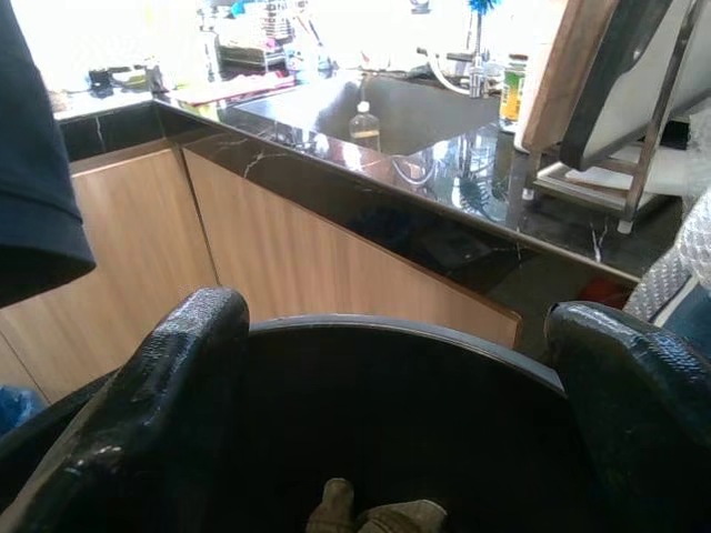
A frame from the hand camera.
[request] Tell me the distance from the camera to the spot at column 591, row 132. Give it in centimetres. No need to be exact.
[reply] 36
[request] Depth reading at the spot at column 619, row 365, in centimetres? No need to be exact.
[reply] 8
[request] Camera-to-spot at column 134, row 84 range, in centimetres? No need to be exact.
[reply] 129
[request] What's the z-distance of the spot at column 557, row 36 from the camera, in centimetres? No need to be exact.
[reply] 37
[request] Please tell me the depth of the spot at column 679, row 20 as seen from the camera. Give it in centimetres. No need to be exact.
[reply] 34
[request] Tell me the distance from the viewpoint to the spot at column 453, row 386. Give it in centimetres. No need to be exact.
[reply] 23
